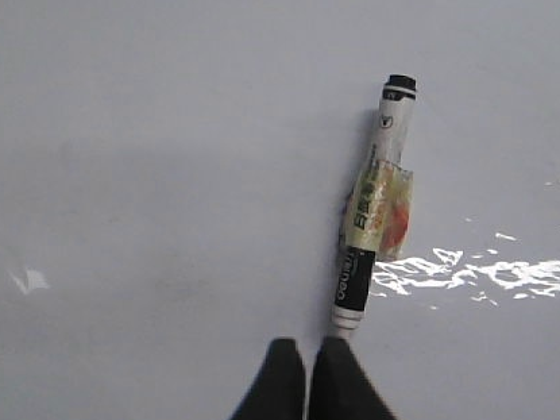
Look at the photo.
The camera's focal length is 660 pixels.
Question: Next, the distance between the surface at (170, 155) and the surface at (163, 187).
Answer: Approximately 1.5 centimetres

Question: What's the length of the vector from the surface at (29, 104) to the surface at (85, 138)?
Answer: Approximately 3.2 centimetres

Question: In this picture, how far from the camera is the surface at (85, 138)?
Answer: Approximately 32.6 centimetres

